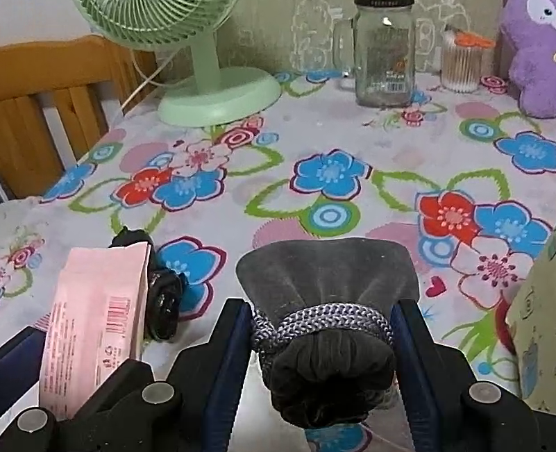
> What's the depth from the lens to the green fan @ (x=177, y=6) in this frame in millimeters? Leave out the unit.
395
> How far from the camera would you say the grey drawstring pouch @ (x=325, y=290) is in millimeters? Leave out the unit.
116
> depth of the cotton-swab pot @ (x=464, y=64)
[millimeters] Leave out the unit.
498
